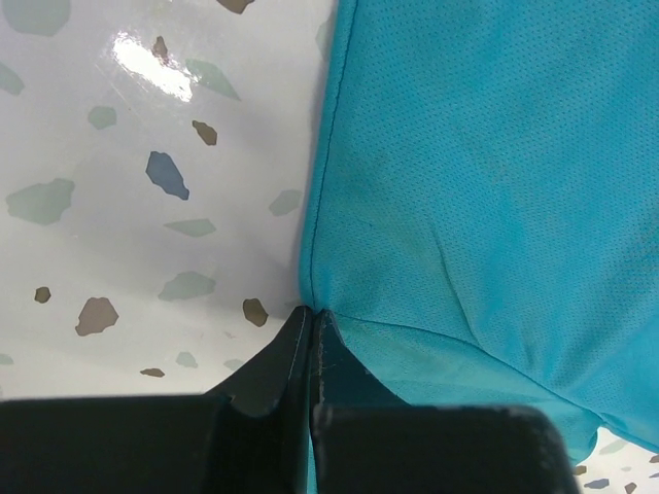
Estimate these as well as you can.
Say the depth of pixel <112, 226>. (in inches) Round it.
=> 5 inches
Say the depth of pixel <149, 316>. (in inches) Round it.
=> 6 inches
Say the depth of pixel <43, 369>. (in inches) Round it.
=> 6 inches
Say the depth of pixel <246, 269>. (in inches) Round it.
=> 5 inches
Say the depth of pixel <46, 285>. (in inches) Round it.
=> 5 inches
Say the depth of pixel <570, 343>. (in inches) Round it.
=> 7 inches
